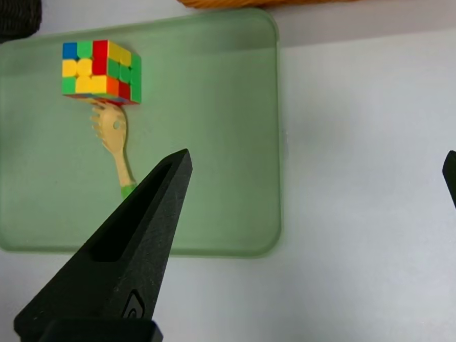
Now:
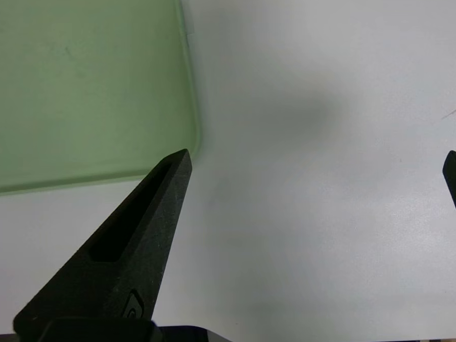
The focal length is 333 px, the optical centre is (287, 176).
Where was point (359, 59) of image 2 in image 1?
[413, 189]
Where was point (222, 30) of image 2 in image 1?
[308, 154]
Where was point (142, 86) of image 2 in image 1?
[241, 187]
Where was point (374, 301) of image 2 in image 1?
out of view
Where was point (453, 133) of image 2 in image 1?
out of view
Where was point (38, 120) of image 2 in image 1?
hidden
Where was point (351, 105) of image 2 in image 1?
[404, 223]
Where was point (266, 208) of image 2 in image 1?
[326, 296]
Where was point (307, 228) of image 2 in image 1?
[358, 317]
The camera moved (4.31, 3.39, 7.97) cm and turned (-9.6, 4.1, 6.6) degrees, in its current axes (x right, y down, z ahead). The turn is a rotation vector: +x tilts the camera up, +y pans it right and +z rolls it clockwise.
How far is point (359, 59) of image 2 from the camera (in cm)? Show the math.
Match in image 1: (413, 189)
Lens distortion: small
Corrected for the turn = (413, 189) rotated by (9.6, -4.1, -6.6) degrees = (385, 120)
Shift in y = 120 − 59 = 61 px
Pixels from centre = 120 − 176 = -56 px
Depth = (focal length × move down − pixels from centre × move ahead) ÷ shift = (333 × 3.39 − (-56) × 7.97) ÷ 61 = (1128.87 − (-446.32)) ÷ 61 = 1575.19 ÷ 61 = 25.8 cm
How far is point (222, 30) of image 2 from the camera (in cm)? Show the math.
Match in image 1: (308, 154)
Lens distortion: small
Corrected for the turn = (308, 154) rotated by (9.6, -4.1, -6.6) degrees = (278, 96)
Shift in y = 96 − 30 = 66 px
Pixels from centre = 96 − 176 = -80 px
Depth = (focal length × move down − pixels from centre × move ahead) ÷ shift = (333 × 3.39 − (-80) × 7.97) ÷ 66 = (1128.87 − (-637.6)) ÷ 66 = 1766.47 ÷ 66 = 26.8 cm
